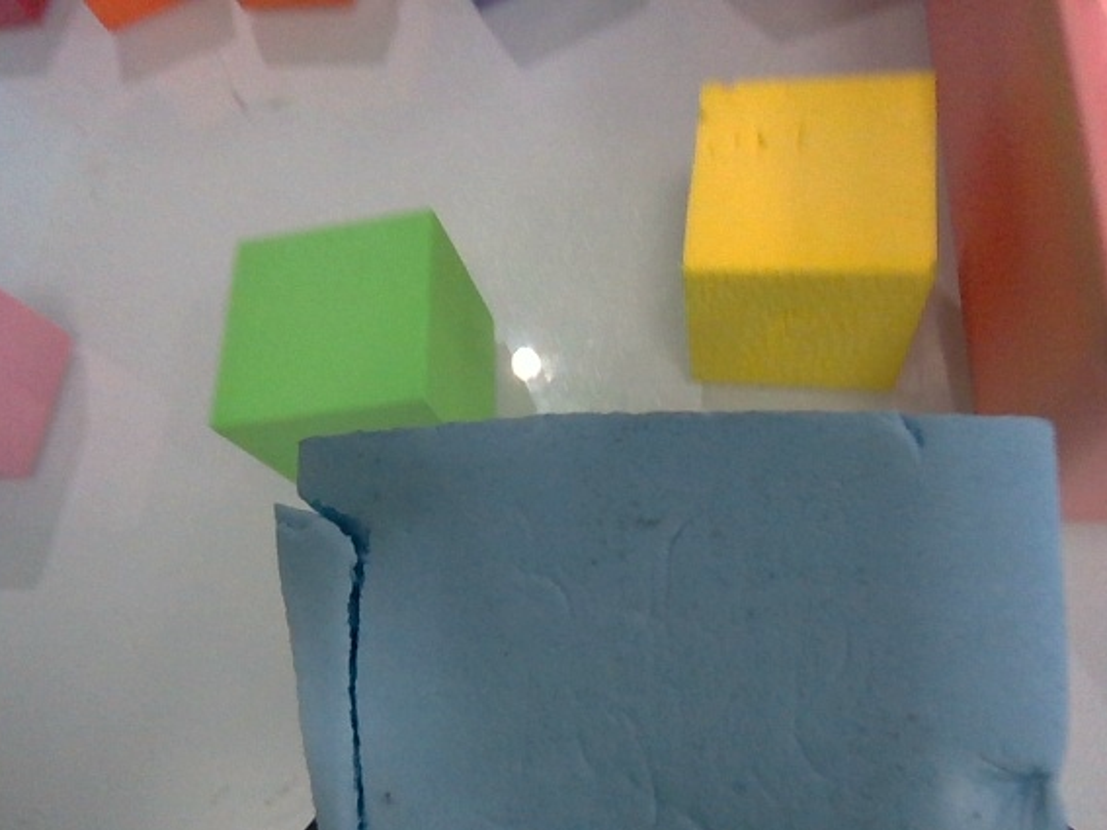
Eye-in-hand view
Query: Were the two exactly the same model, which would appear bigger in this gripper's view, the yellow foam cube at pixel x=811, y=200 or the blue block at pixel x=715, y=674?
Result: the blue block
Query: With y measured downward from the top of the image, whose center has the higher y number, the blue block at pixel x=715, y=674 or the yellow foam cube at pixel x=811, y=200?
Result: the blue block
